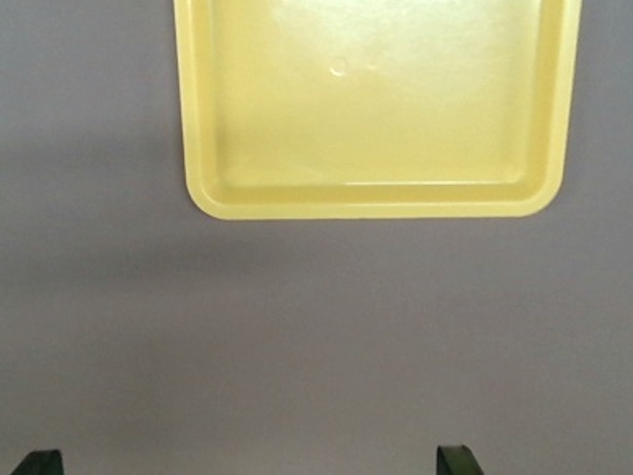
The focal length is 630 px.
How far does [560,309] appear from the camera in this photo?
2.063ft

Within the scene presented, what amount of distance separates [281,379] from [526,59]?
0.385 meters

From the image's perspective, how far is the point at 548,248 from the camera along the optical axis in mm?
609

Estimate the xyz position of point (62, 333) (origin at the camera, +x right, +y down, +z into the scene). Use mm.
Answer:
(-258, 98, 633)

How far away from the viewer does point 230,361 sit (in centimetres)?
64.3

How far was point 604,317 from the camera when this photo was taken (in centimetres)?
63.2

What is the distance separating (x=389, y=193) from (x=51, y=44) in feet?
1.085

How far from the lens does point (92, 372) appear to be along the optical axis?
64.6 cm

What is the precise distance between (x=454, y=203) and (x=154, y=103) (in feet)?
0.936

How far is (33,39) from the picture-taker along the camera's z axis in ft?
1.789

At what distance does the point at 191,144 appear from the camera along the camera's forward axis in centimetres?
55.6

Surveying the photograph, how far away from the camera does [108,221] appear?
0.597 meters

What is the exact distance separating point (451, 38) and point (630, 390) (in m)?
0.403

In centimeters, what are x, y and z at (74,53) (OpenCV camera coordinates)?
(-21.5, -16.4, 54.9)

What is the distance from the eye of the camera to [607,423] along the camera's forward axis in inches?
26.34

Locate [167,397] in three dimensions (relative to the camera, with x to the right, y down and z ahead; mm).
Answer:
(-156, 167, 655)

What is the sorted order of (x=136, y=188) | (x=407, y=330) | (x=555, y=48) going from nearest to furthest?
(x=555, y=48) → (x=136, y=188) → (x=407, y=330)

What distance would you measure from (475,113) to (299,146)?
16.1 cm

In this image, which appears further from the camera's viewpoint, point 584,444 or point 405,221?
point 584,444

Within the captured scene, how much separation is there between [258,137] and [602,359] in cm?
40.9

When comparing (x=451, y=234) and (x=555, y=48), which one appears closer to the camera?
(x=555, y=48)

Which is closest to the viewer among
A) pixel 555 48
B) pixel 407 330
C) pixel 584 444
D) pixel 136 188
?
pixel 555 48

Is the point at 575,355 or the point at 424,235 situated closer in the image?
the point at 424,235
